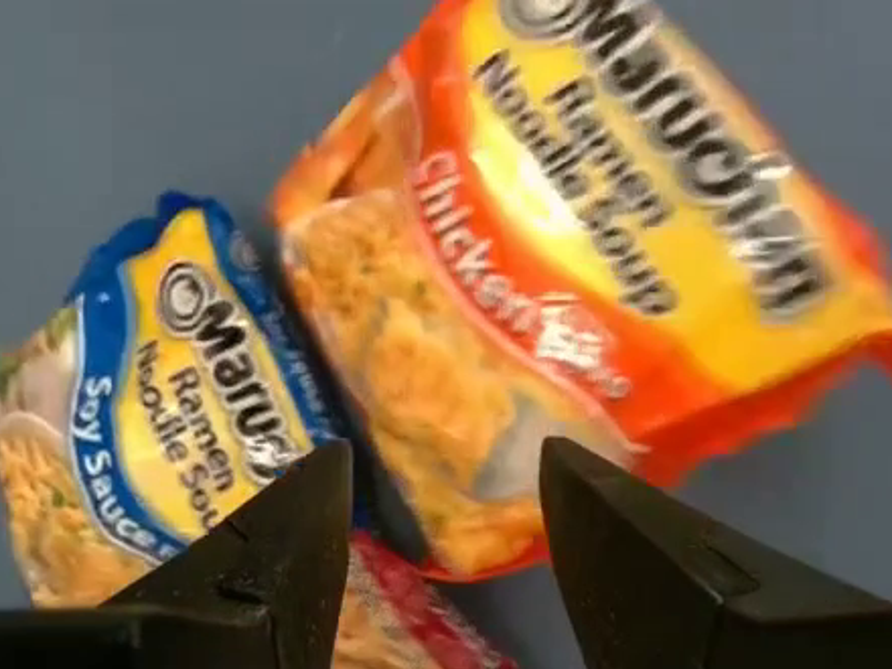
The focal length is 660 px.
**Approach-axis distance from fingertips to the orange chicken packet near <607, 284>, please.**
about 3.5 cm

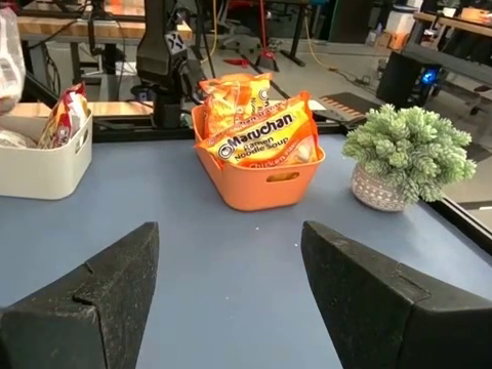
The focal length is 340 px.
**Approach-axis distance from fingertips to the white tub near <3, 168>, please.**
about 28.8 cm

